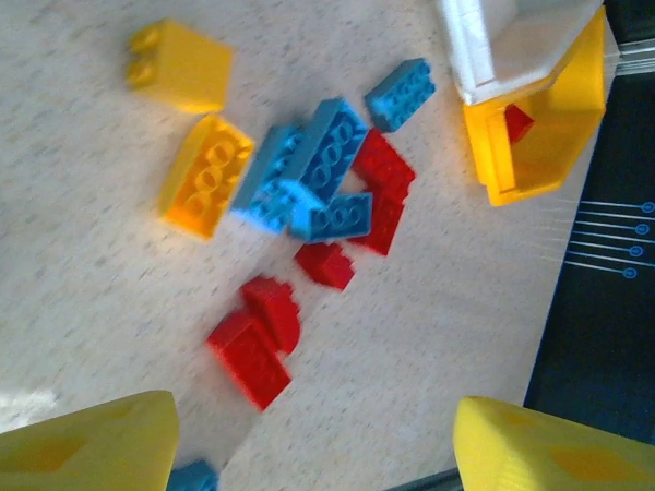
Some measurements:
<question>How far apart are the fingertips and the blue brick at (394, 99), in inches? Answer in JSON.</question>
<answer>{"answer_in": 11.4}</answer>
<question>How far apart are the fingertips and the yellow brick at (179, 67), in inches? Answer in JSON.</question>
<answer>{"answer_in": 7.0}</answer>
